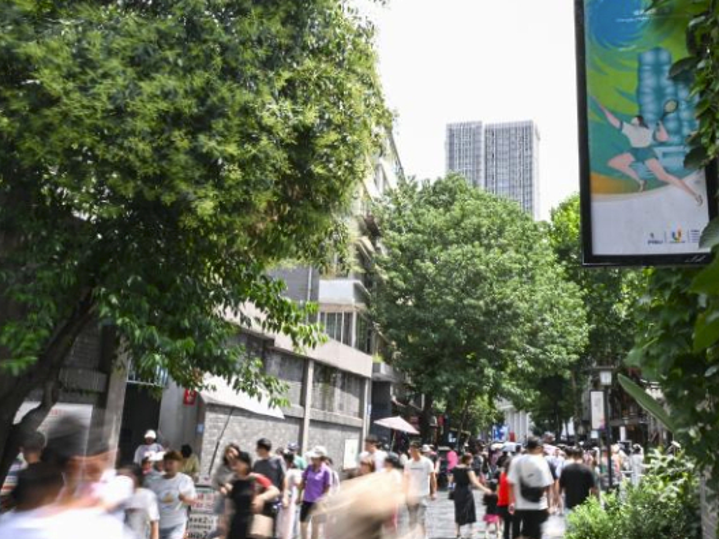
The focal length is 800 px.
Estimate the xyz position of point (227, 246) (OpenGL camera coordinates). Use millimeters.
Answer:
(-1745, 311, -10791)

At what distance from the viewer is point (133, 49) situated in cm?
901

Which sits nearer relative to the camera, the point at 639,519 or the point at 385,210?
the point at 639,519

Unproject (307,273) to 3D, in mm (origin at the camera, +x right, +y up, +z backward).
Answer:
(-1770, -135, -27936)

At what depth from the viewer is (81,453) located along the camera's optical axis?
3.78 metres

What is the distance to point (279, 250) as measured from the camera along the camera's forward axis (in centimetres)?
1140

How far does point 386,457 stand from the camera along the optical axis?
9190 mm

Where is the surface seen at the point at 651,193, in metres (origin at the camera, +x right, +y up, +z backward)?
(1.62, 0.42, -4.34)

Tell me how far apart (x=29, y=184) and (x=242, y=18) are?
3.22 m

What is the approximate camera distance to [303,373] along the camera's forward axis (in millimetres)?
27253

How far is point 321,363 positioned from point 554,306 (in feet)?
43.7

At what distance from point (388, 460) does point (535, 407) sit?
191ft

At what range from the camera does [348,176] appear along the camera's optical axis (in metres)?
11.1

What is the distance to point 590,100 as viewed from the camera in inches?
179

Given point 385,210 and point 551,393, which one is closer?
point 385,210

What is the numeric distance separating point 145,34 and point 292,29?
6.55ft

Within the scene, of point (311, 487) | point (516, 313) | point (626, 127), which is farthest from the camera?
point (516, 313)

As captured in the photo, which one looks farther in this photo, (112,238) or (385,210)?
(385,210)

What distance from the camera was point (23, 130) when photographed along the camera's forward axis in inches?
350

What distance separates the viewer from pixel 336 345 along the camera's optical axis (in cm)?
3038

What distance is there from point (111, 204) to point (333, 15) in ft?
13.5

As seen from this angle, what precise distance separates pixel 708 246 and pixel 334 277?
3138 centimetres

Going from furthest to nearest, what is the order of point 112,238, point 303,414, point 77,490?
point 303,414 → point 112,238 → point 77,490
